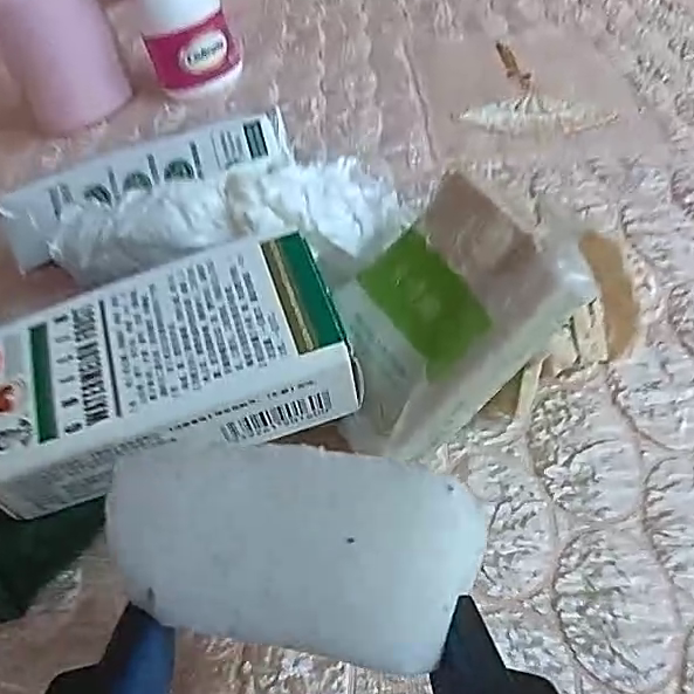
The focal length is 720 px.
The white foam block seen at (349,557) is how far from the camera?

0.095 m

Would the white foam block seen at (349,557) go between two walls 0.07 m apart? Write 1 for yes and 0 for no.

1

